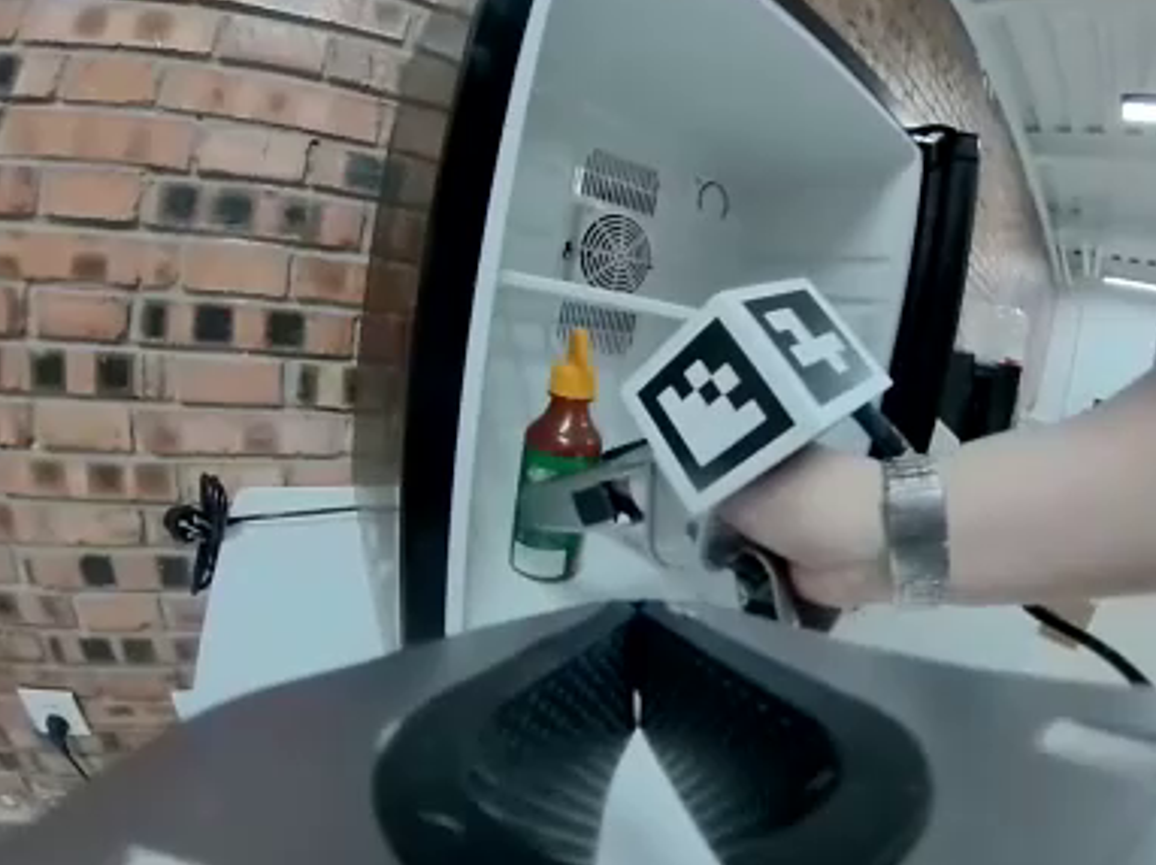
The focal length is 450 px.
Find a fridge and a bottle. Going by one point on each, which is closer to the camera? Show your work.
Fridge: pixel (667, 134), depth ≈ 42.7 cm
Bottle: pixel (561, 440), depth ≈ 30.0 cm
Depths: 30.0 < 42.7
Closer to the camera: bottle
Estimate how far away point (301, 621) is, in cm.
28.6
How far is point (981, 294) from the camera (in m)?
1.918
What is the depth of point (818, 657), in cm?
7.6
